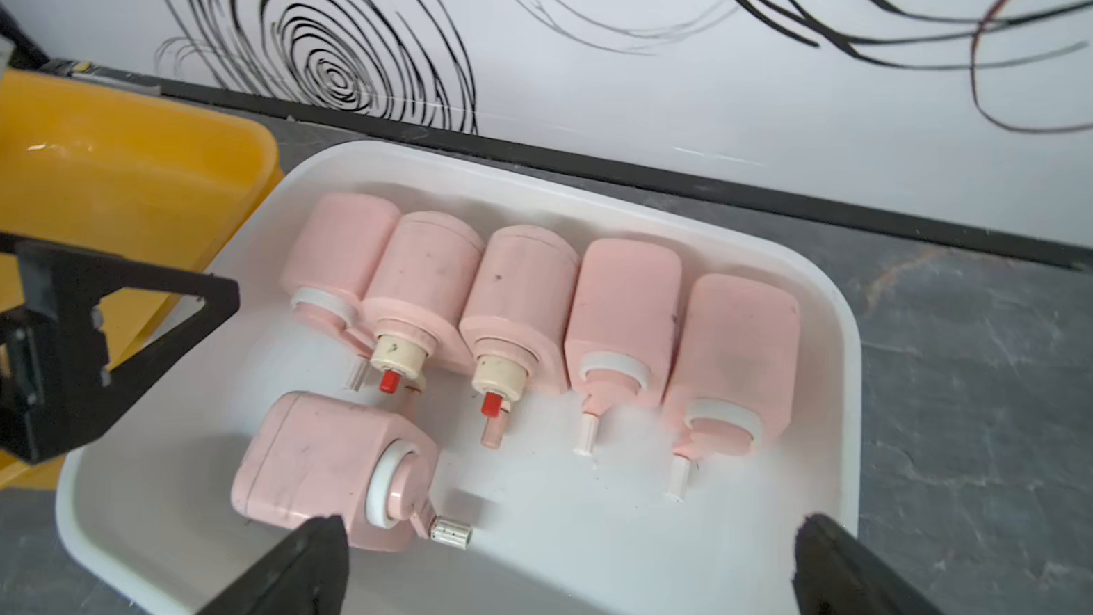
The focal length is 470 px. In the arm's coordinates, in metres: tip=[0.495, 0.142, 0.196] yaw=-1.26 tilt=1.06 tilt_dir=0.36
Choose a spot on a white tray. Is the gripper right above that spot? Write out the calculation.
White tray: pixel (607, 586)
Where the gripper would land: (600, 584)
Offset right in the picture: about 0.004 m
Offset up in the picture: about 0.000 m
Picture right, in the arm's axes = (cos(yaw), sin(yaw)) = (cos(-1.26), sin(-1.26)) = (0.306, -0.952)
Picture up, in the arm's axes = (-sin(yaw), cos(yaw)) = (0.952, 0.306)
Move = offset right * picture right + offset up * picture up = 0.004 * (0.306, -0.952) + 0.000 * (0.952, 0.306) = (0.001, -0.004) m
New position = tip + move = (0.495, 0.142) + (0.001, -0.004) = (0.496, 0.138) m
Length of the move = sqrt(0.001^2 + (-0.004)^2) = 0.004 m
Lined up (within 0.02 m)? 0.004 < 0.02, so yes
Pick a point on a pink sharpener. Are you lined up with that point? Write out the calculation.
Pink sharpener: pixel (732, 380)
Where the gripper would land: (600, 584)
Offset right in the picture: about 0.065 m
Offset up in the picture: about 0.072 m
Picture right, in the arm's axes = (cos(yaw), sin(yaw)) = (cos(-1.26), sin(-1.26)) = (0.306, -0.952)
Picture up, in the arm's axes = (-sin(yaw), cos(yaw)) = (0.952, 0.306)
Move = offset right * picture right + offset up * picture up = 0.065 * (0.306, -0.952) + 0.072 * (0.952, 0.306) = (0.088, -0.040) m
New position = tip + move = (0.495, 0.142) + (0.088, -0.040) = (0.583, 0.102) m
Length of the move = sqrt(0.088^2 + (-0.040)^2) = 0.097 m
Lined up (within 0.02 m)? 0.097 >= 0.02, so no
